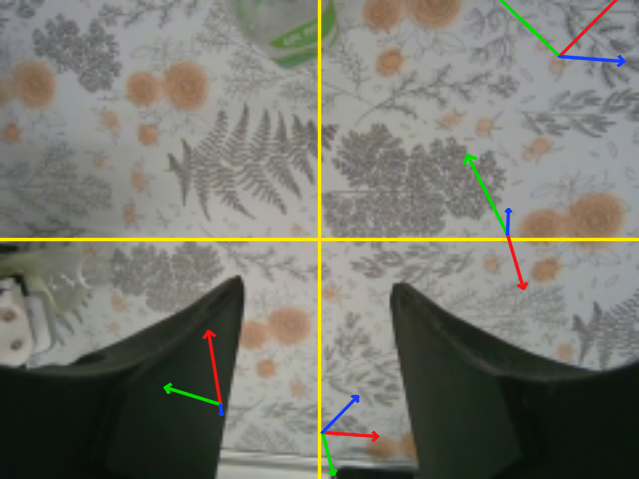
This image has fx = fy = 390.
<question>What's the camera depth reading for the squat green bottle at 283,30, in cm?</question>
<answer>22.8 centimetres.</answer>
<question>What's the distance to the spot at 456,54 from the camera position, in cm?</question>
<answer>I'd say 31.0 centimetres.</answer>
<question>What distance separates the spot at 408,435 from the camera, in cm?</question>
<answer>Maybe 39.1 centimetres.</answer>
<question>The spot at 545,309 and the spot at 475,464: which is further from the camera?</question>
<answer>It's the spot at 545,309.</answer>
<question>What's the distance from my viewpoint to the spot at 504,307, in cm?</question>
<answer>35.0 centimetres from the camera.</answer>
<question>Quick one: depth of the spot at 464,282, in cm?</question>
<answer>Its depth is about 35.0 centimetres.</answer>
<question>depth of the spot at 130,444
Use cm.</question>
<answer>Around 6.5 centimetres.</answer>
